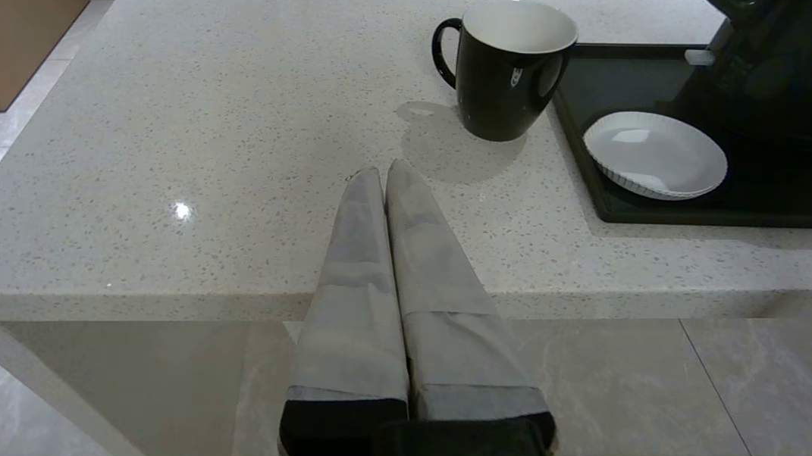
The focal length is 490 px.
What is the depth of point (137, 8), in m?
0.648
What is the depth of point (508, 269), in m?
0.349
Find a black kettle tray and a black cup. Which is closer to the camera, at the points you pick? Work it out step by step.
Black kettle tray: at (625, 77), depth ≈ 49.8 cm
Black cup: at (517, 33), depth ≈ 42.4 cm
Depths: 42.4 < 49.8
Closer: black cup
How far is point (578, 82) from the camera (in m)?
0.492
